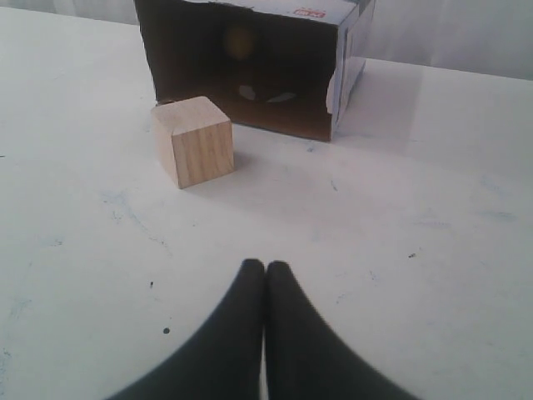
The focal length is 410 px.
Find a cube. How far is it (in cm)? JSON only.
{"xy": [194, 140], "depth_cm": 37.6}
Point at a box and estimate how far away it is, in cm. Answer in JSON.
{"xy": [250, 67], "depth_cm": 45.9}
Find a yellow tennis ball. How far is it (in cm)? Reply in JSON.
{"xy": [240, 39], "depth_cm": 44.3}
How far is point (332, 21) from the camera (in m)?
0.40
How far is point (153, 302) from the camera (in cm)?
29.7
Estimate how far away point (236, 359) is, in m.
0.07
